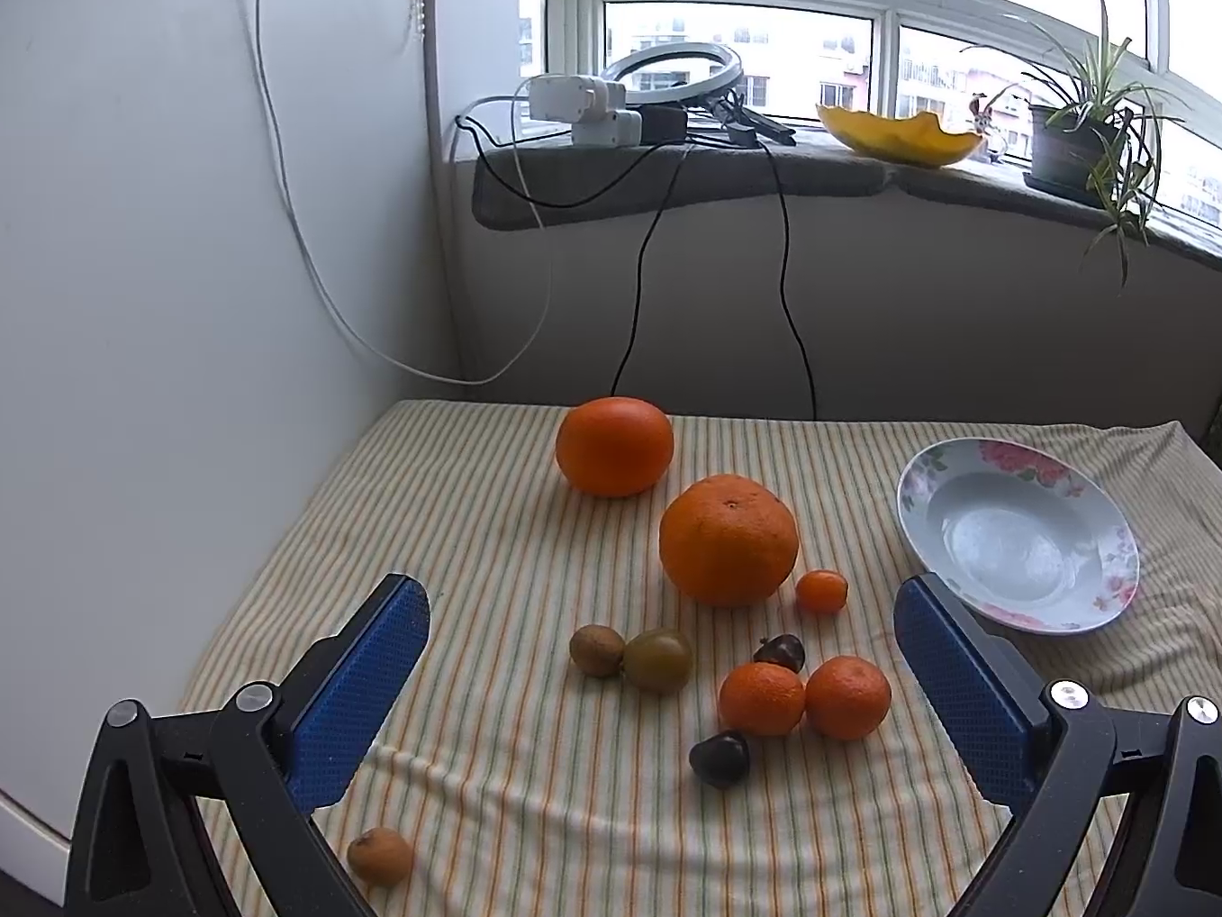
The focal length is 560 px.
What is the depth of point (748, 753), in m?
0.198
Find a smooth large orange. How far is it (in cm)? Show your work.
Pixel: (726, 536)
Endpoints: (659, 540), (798, 540)
Span in pixels = 798 - 659 = 139 px
Actual span ≈ 7.0 cm
Depth = focal length * actual span / span in pixels = 560 * 7.0 / 139 = 28.2 cm
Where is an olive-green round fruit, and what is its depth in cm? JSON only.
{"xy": [656, 658], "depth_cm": 23.3}
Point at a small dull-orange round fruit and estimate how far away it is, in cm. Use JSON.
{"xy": [846, 694], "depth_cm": 20.4}
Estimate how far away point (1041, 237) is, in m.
0.497
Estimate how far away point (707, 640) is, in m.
0.268
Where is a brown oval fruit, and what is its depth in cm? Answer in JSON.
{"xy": [391, 853], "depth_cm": 14.7}
